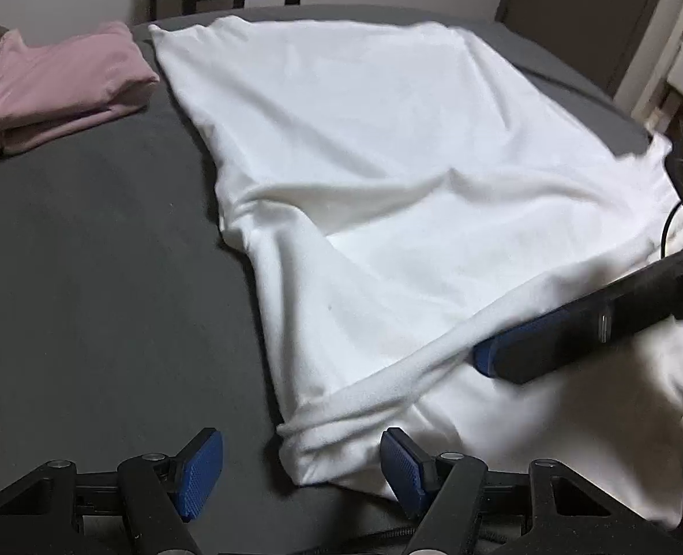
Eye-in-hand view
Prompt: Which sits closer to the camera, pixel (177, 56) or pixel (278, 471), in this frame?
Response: Pixel (278, 471)

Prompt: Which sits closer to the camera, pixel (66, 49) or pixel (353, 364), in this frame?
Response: Pixel (353, 364)

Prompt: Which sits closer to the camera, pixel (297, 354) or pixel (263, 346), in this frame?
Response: Pixel (297, 354)

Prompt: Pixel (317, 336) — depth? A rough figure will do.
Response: Around 162 millimetres

